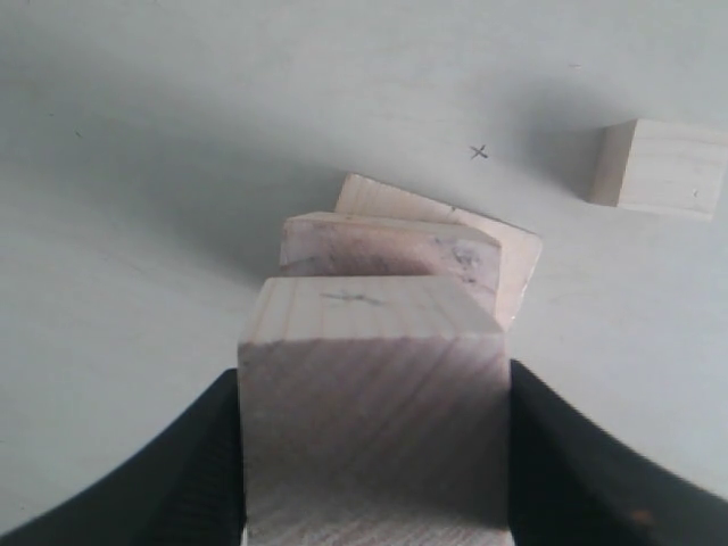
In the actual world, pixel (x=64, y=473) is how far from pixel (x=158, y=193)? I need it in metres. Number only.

0.173

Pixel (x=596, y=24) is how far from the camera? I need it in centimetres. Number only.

27.5

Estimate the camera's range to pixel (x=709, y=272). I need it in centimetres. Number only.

28.4

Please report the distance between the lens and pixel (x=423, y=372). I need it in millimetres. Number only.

101

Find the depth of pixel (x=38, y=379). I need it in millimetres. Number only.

320

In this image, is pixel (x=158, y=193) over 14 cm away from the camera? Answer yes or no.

Yes.

